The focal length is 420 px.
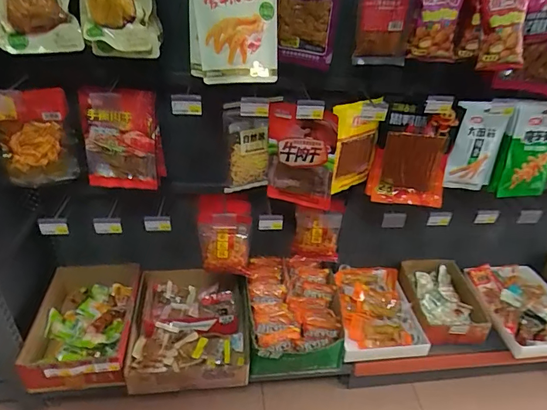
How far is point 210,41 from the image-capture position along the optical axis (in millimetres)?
854

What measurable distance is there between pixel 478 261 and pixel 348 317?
0.55 meters

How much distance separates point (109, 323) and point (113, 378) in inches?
6.79

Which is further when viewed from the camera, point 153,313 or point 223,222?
point 153,313

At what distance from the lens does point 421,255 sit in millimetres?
1445

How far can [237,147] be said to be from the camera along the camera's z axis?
3.440 feet

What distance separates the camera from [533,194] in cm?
112.9

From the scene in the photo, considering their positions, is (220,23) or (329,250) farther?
(329,250)

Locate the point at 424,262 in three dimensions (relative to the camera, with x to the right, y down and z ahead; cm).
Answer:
(53.3, 20.4, 147.2)

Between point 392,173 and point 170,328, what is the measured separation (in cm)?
76.5

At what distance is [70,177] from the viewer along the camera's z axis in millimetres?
1036

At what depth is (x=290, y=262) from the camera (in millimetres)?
1386

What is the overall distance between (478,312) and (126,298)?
3.690ft

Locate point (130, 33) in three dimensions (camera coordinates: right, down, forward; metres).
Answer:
(-0.284, -0.342, 0.854)

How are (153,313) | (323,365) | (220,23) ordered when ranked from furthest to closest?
1. (153,313)
2. (323,365)
3. (220,23)

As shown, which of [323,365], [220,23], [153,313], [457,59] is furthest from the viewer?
[153,313]

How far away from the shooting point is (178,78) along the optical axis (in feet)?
3.40

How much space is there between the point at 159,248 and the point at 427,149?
0.84 m

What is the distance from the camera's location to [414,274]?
4.737 ft

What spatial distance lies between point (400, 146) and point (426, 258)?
55.9 cm

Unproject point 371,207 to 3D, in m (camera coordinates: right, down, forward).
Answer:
(0.287, 0.008, 1.226)

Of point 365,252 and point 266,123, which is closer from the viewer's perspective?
point 266,123

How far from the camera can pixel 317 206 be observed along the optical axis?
1.09 m
